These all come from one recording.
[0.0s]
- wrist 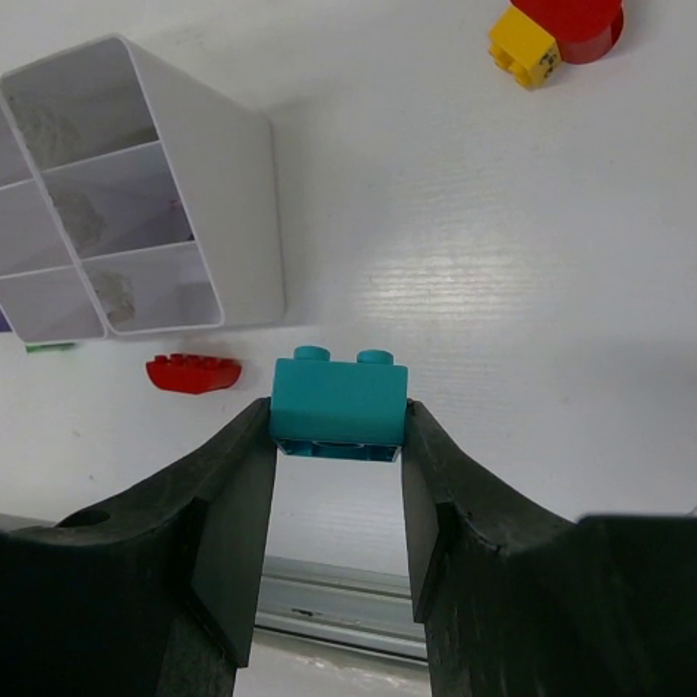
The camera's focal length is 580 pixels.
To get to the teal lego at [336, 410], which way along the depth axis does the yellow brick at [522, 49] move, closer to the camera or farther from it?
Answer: closer
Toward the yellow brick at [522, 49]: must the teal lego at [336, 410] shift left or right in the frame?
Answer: right
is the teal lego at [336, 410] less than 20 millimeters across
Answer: no
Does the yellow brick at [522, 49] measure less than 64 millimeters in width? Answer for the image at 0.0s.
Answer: yes
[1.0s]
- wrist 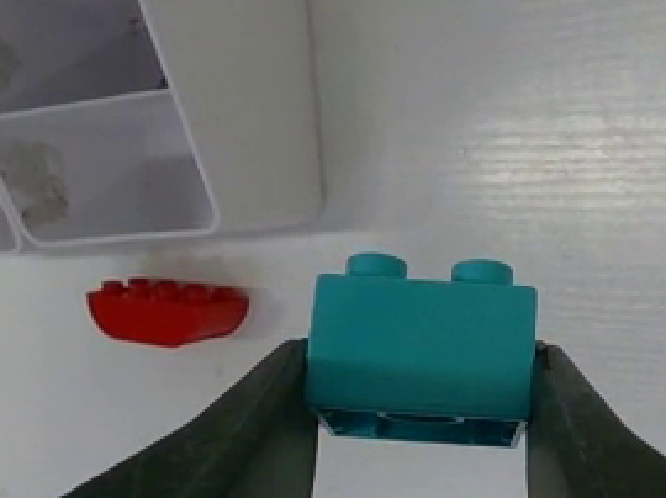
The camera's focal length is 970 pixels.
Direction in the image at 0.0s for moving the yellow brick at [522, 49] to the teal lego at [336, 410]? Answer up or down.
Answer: down
